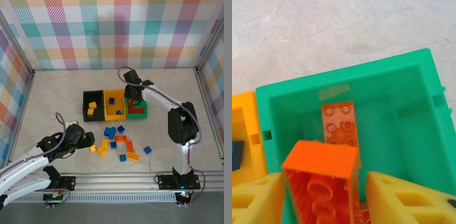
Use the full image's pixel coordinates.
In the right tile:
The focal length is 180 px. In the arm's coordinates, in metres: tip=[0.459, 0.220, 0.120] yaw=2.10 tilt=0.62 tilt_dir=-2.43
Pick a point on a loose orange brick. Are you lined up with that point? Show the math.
Loose orange brick: at (320, 163)
Where the gripper would land if it went straight down: (324, 181)
Offset right in the image ≈ -0.001 m
Offset up in the image ≈ 0.010 m
Image right, in the arm's axes = (cos(yaw), sin(yaw)) = (cos(2.10), sin(2.10)) = (-0.505, 0.863)
Image up, in the arm's axes = (-sin(yaw), cos(yaw)) = (-0.863, -0.505)
Move = offset right · image right + offset up · image up = -0.001 · (-0.505, 0.863) + 0.010 · (-0.863, -0.505) = (-0.008, -0.006) m
Target = tip + move = (0.459, 0.220) + (-0.008, -0.006) = (0.451, 0.214) m
Length of the move = √((-0.008)² + (-0.006)²) = 0.010 m
Lined up (within 0.02 m)? 0.010 < 0.02, so yes
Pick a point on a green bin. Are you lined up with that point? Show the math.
Green bin: at (398, 81)
Where the gripper would land if it went straight down: (324, 181)
Offset right in the image ≈ 0.054 m
Offset up in the image ≈ 0.067 m
Image right, in the arm's axes = (cos(yaw), sin(yaw)) = (cos(2.10), sin(2.10)) = (-0.505, 0.863)
Image up, in the arm's axes = (-sin(yaw), cos(yaw)) = (-0.863, -0.505)
Move = offset right · image right + offset up · image up = 0.054 · (-0.505, 0.863) + 0.067 · (-0.863, -0.505) = (-0.085, 0.013) m
Target = tip + move = (0.459, 0.220) + (-0.085, 0.013) = (0.374, 0.233) m
Length of the move = √((-0.085)² + 0.013²) = 0.086 m
Lined up (within 0.02 m)? 0.086 ≥ 0.02, so no
